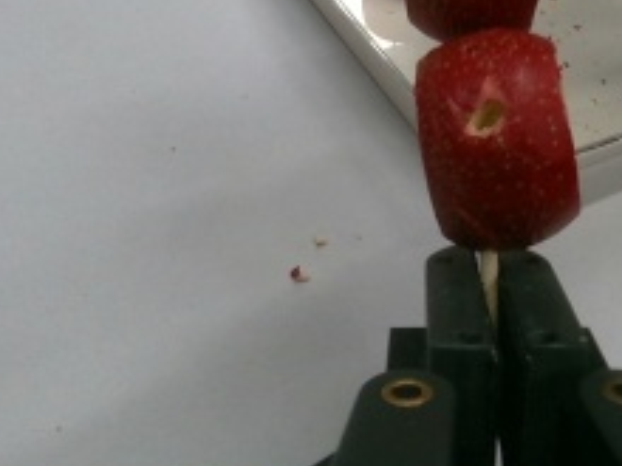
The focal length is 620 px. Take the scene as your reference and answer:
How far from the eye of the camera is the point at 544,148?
7.7cm

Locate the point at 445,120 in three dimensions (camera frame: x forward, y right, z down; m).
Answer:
(0.079, 0.018, -0.015)

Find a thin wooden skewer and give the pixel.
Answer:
(490, 272)

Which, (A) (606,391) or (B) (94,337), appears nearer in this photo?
(A) (606,391)

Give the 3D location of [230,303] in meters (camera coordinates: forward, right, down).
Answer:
(0.136, -0.017, 0.015)

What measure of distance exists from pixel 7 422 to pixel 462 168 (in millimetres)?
94

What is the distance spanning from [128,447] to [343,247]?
6.2 cm

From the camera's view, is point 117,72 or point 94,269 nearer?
point 94,269

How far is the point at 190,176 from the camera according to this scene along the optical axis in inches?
6.23

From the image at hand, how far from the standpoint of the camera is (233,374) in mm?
126

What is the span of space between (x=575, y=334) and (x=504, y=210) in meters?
0.019

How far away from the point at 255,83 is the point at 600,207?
0.103m

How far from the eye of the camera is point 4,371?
0.125 metres

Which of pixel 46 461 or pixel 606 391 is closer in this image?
pixel 606 391

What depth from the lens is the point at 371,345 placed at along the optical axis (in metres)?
0.131

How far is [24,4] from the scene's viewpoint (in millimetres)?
195

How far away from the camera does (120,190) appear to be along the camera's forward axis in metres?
0.154

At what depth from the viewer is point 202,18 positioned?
0.649 ft
